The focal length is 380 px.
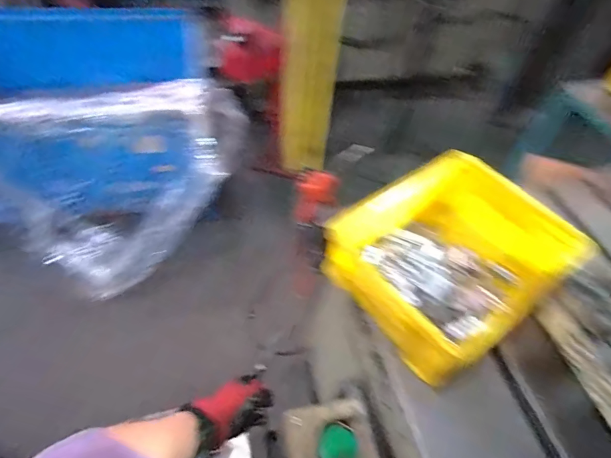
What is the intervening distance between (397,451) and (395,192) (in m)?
0.425

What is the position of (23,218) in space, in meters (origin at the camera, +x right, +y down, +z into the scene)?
(-1.239, -0.048, 1.653)

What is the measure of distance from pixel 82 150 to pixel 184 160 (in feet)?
1.447

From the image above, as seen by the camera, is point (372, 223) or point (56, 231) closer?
point (372, 223)

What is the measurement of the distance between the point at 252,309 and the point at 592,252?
1465 mm

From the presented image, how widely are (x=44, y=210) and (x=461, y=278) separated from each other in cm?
174.5

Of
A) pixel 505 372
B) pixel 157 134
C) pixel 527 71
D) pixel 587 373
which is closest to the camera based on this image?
pixel 587 373

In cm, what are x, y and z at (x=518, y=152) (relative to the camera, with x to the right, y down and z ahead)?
(97.3, -35.1, 174.7)

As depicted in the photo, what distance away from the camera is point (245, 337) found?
1.817m

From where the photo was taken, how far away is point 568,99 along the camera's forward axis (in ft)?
5.015

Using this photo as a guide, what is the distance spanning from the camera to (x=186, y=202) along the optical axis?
161.9cm

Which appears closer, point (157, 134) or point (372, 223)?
point (372, 223)

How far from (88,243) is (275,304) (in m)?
0.892

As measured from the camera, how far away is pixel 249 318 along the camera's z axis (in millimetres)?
1827

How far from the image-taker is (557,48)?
2208mm

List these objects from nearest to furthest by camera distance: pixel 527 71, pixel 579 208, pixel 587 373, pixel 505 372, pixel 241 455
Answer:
pixel 587 373 → pixel 505 372 → pixel 579 208 → pixel 241 455 → pixel 527 71

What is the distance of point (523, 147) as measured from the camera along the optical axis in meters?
1.723

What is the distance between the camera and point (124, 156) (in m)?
1.603

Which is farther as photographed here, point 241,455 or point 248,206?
point 248,206

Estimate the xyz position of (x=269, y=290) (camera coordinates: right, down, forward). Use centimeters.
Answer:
(-17.5, 29.6, 182.5)

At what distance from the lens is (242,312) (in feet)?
6.015

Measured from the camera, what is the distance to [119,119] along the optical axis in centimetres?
151.7

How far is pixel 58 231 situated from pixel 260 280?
0.932m
